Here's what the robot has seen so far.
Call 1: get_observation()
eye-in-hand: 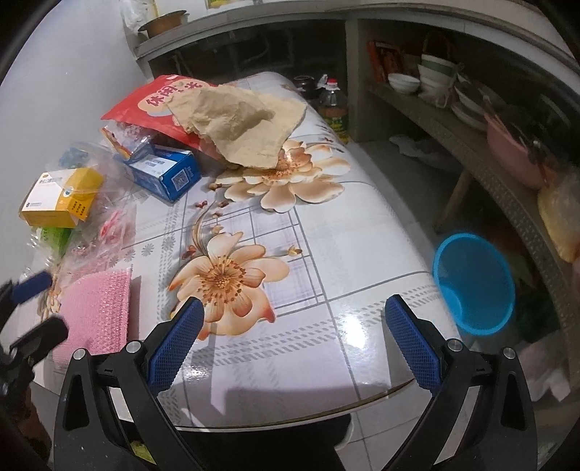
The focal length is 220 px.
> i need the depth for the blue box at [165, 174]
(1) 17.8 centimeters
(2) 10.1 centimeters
1
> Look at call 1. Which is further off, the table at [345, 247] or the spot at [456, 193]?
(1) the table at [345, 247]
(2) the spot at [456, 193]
2
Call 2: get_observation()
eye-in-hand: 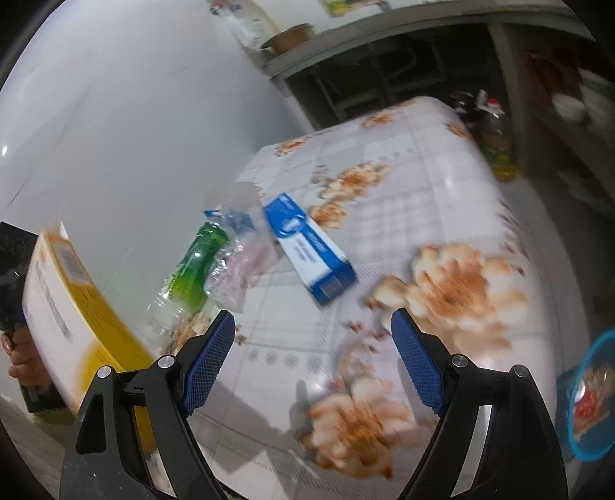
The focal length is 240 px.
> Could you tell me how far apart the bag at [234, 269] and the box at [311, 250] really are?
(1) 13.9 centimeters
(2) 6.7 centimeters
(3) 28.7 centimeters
1
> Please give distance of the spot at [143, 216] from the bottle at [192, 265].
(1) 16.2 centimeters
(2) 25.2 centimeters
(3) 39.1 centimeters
2
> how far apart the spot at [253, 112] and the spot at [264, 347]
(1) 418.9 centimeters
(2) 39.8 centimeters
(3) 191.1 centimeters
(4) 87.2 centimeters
4
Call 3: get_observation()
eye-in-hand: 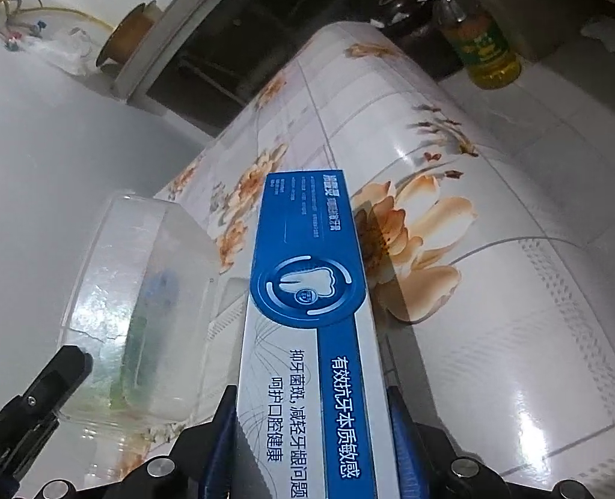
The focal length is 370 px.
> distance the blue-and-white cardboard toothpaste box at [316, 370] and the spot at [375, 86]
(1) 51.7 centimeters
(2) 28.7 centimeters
2
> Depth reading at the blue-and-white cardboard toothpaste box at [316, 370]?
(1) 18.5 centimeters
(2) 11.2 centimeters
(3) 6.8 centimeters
2
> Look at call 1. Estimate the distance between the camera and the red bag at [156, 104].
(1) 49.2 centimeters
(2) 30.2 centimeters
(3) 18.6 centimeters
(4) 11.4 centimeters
3
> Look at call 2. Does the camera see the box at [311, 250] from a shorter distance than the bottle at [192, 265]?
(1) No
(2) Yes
2
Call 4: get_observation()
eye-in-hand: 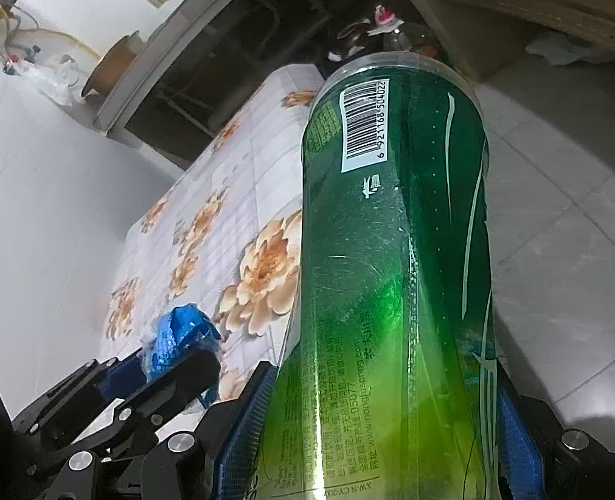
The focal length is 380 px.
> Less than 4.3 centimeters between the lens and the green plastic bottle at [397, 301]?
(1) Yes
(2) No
2
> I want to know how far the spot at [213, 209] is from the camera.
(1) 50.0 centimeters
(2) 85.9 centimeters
1
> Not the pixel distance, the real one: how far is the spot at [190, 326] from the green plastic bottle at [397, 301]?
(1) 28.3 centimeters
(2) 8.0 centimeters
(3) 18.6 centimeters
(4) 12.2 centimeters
4
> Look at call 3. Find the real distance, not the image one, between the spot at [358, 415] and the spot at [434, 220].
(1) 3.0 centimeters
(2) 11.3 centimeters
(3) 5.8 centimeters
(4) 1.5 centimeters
2
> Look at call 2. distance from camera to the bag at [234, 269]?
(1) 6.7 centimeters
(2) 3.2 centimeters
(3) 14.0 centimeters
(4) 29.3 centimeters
4
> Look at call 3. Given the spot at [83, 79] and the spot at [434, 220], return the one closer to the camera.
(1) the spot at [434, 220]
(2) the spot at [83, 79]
1
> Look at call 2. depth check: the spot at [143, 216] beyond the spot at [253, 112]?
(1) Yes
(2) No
2
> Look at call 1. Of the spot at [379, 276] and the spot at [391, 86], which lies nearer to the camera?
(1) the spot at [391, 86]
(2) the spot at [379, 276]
2
